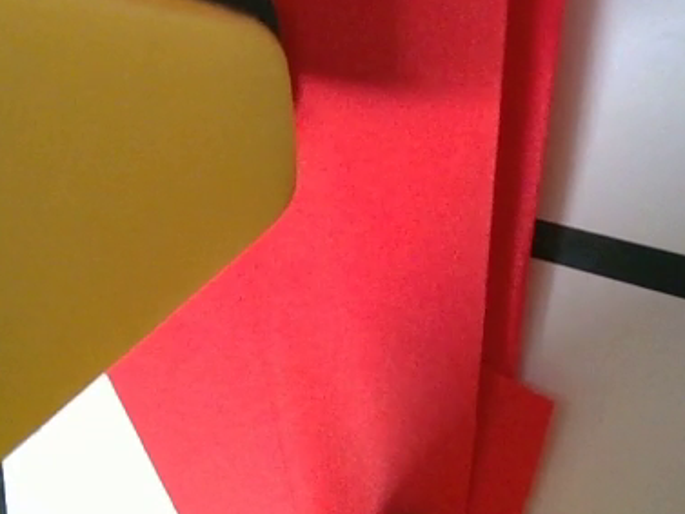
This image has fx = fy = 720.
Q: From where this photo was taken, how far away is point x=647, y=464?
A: Roughly 2.7 in.
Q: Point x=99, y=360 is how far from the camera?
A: 2.0 in, roughly.
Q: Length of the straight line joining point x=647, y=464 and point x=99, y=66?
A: About 2.4 in, straight-line.
